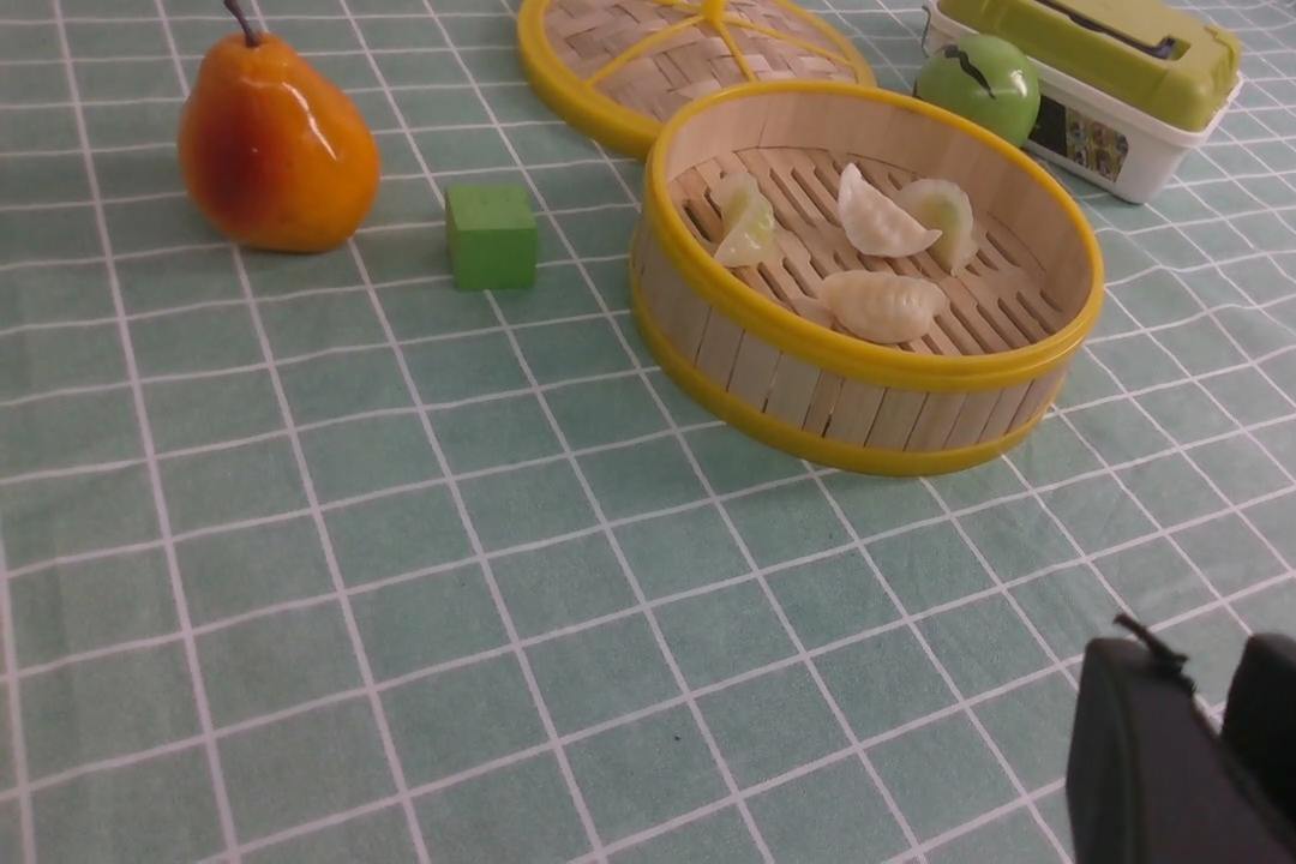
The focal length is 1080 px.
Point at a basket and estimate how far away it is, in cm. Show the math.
Position in the image: (919, 406)
Edge pixels: (644, 193), (1068, 362)
Apparent size = √((1068 - 644)² + (362 - 193)²) = 456 px
Real size ≈ 19.9 cm
Distance from the camera = focal length · real size / apparent size = 1080 · 19.9 / 456 = 47.1 cm
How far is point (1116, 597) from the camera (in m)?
0.473
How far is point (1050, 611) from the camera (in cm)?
45.6
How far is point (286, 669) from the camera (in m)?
0.353
